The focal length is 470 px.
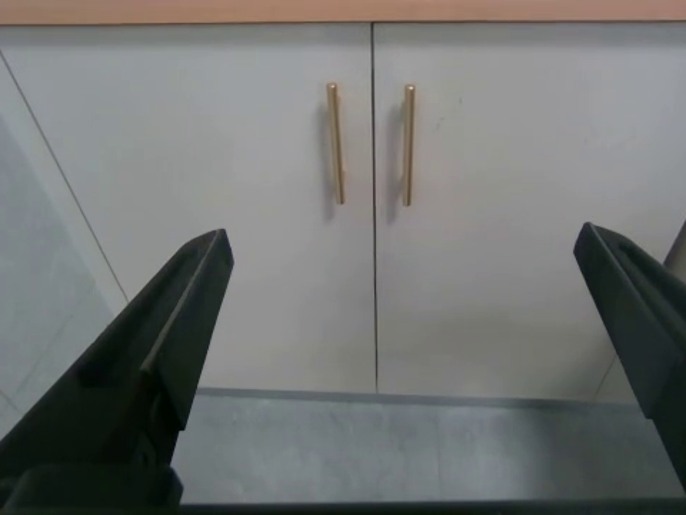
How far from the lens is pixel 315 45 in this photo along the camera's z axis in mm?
482

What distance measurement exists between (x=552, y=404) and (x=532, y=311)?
1.193 feet

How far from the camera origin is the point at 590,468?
0.834m

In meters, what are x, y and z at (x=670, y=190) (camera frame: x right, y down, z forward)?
(0.404, -0.082, 0.539)

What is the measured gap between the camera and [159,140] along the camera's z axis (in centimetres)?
57.2

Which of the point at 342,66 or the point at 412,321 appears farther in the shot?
the point at 412,321

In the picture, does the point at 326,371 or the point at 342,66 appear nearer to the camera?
the point at 342,66

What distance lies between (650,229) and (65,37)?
729mm

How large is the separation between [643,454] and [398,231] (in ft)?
2.281

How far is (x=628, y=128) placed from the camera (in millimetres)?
498

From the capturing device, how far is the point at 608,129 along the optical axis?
0.502 metres

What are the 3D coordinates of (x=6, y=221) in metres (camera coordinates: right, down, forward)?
(-0.412, -0.044, 0.587)

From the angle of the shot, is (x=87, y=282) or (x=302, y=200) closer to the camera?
(x=302, y=200)

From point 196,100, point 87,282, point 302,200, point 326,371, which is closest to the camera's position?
point 196,100

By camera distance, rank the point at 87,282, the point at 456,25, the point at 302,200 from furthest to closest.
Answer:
the point at 87,282 → the point at 302,200 → the point at 456,25

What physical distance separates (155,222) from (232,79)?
244 millimetres

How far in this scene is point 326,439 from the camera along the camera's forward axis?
92.5 cm

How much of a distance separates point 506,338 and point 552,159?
0.327m

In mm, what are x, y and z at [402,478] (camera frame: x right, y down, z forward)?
(113, 416, 853)

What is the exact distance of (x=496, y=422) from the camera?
920mm

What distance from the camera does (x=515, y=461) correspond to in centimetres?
85.8

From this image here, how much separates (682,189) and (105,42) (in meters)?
0.684

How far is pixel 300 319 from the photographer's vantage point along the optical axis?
0.757m
